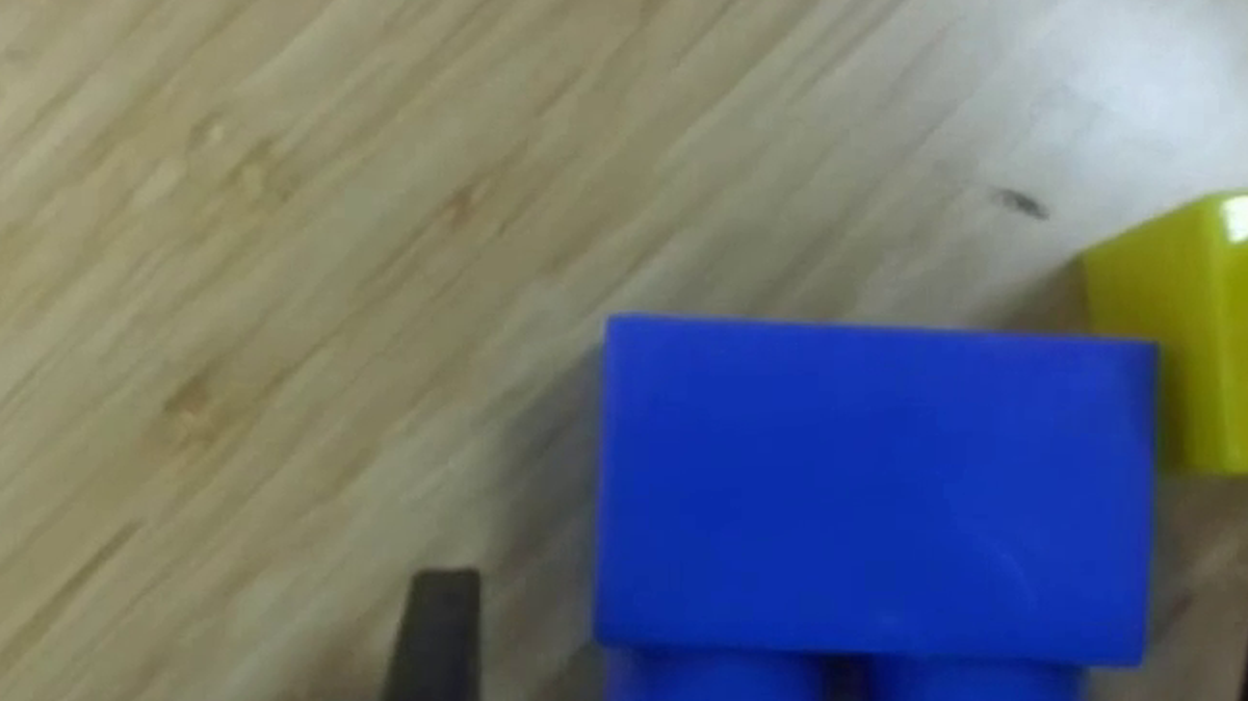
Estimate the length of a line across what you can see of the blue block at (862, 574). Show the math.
Physical size ≈ 6.3 cm
Endpoints: (595, 561), (1149, 588)
Size in pixels = sqrt((1149 - 595)^2 + (588 - 561)^2) = 555 px
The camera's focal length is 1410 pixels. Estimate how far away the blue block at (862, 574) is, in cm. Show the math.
Distance from the camera = focal length * physical size / size in pixels = 1410 * 6.3 / 555 = 16.0 cm
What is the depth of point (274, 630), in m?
0.19
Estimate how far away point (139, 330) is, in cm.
18.8
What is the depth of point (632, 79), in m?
0.19
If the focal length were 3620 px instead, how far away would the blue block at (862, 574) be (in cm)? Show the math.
Distance from the camera = focal length * physical size / size in pixels = 3620 * 6.3 / 555 = 41.1 cm
